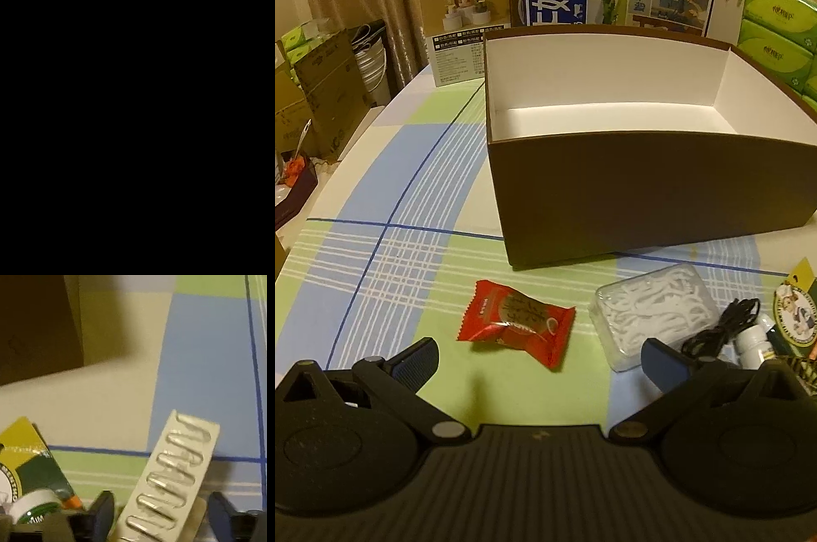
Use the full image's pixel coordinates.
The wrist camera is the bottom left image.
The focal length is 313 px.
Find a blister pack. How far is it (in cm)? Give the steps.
Pixel: (170, 498)
Endpoints: (138, 480), (194, 506)
Size in pixels = √((194 − 138)² + (506 − 480)²) = 62 px
Real size ≈ 2.8 cm
Distance = focal length × real size / size in pixels = 313 × 2.8 / 62 = 14.1 cm
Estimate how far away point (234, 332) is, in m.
0.253
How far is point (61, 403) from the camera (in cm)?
21.6
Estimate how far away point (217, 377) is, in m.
0.226
